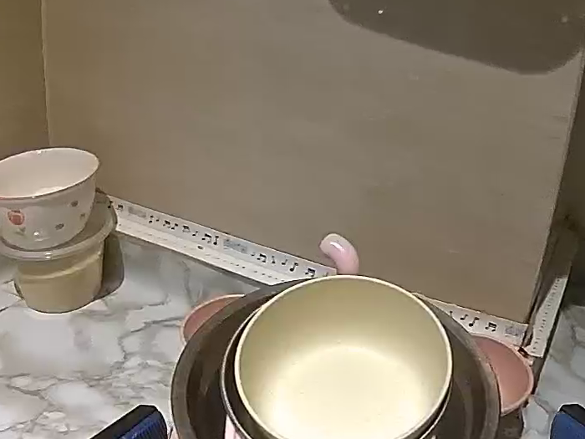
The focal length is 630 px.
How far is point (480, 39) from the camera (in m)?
0.374
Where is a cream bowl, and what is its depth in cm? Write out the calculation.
Position in the image: (345, 363)
Edges: (241, 400), (447, 338)
Apparent span = sqrt((447 - 241)^2 + (400 - 338)^2) = 215 px
Physical span: about 11.5 cm
Depth = focal length * physical span / apparent span = 630 * 11.5 / 215 = 33.7 cm
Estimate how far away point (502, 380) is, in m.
0.412
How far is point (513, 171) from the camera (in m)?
0.403
